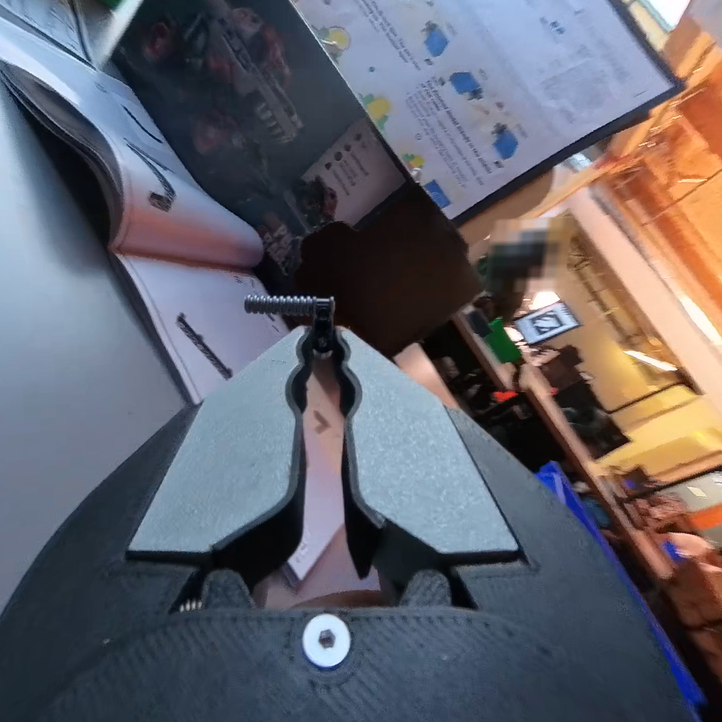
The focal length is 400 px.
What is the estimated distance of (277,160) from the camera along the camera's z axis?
29.9 cm

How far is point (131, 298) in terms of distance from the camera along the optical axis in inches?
7.79

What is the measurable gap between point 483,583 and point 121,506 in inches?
2.44

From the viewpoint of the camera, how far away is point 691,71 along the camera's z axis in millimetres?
3759

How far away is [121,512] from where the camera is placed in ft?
0.215

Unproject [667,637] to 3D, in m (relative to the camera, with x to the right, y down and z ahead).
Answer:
(1.181, 1.077, 1.645)

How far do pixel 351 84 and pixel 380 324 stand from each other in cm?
26.6

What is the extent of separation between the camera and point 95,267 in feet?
0.623

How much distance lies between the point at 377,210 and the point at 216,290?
0.413 ft

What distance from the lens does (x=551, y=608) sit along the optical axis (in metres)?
0.059

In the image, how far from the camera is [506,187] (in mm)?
431

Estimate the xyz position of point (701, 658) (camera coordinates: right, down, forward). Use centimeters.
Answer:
(131.1, 116.2, 165.7)

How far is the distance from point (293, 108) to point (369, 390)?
0.892 ft

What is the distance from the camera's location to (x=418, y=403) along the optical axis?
0.323ft

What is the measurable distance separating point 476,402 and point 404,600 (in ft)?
10.683

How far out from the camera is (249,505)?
6.9 centimetres

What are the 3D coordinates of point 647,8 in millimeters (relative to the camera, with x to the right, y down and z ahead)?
(3428, -4275, 5245)

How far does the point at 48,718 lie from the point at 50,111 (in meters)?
0.275
